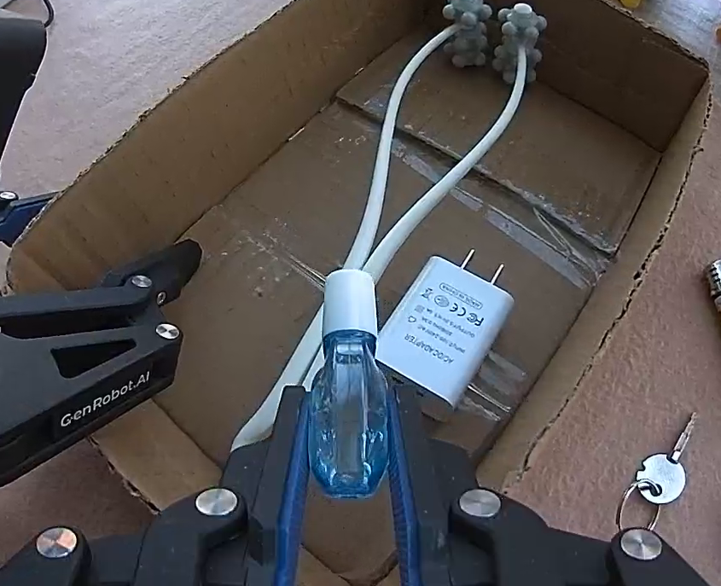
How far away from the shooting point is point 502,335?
198 millimetres

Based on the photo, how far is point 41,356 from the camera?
0.378 feet

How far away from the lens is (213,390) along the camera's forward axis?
0.194 meters

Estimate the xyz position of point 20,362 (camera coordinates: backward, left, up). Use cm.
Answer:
(-11.0, 8.4, -1.8)

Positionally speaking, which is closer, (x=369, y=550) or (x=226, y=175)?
(x=369, y=550)

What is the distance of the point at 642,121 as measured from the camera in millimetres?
225

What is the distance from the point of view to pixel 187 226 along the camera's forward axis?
223mm

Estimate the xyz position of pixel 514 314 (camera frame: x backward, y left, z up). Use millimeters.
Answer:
(-201, -60, -9)

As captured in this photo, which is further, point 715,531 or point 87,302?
point 715,531

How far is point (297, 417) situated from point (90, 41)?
1.056 feet

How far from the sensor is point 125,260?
203 mm

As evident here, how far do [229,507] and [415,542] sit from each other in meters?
0.030

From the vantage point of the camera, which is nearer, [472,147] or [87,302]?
[87,302]

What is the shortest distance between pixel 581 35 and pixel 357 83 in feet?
0.379

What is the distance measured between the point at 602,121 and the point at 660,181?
61 mm

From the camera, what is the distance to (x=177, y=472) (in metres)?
0.154

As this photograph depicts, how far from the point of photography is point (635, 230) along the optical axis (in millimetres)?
192

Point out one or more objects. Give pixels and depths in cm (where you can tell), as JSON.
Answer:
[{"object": "cardboard box", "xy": [634, 267]}, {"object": "looped white massager", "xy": [376, 188], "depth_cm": 19.6}, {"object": "white charger", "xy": [447, 325], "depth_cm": 17.4}, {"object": "blue bottle", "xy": [348, 424], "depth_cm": 11.2}]
